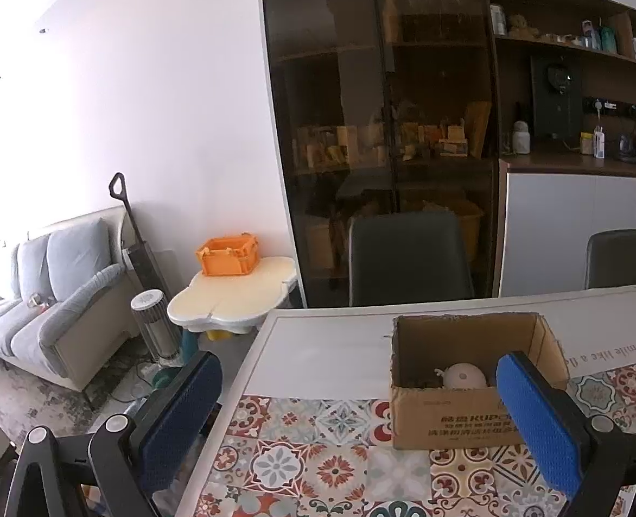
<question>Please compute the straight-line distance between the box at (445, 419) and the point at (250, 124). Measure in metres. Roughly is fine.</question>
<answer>approximately 1.57 m</answer>
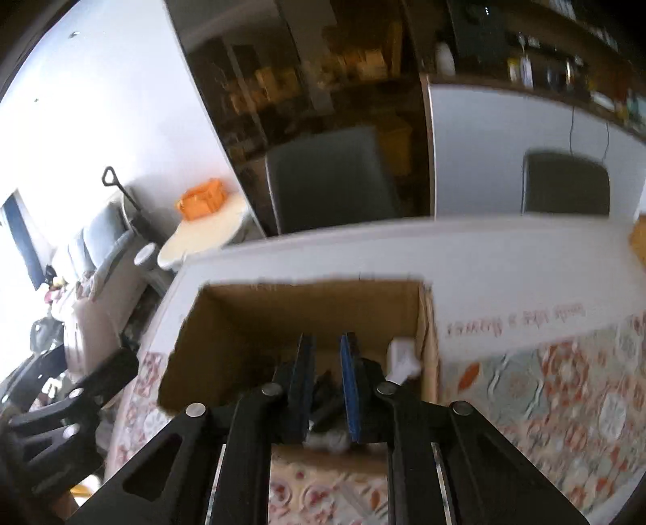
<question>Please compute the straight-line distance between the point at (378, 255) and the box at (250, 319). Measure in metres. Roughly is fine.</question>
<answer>approximately 0.26 m</answer>
